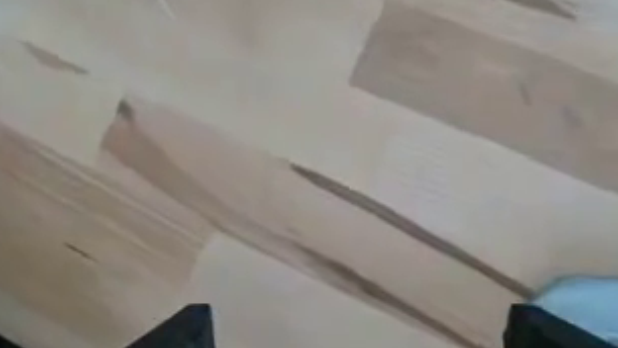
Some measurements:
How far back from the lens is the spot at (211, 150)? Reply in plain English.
Its depth is about 31.8 centimetres.
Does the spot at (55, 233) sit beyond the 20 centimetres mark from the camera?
Yes.
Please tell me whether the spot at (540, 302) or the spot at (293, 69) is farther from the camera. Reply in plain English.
My answer is the spot at (293, 69).
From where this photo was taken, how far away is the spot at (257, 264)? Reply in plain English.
Somewhere near 30.4 centimetres.
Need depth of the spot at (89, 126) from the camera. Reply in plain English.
About 33.4 centimetres.
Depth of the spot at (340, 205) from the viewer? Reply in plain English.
The spot at (340, 205) sits about 30.0 centimetres away.
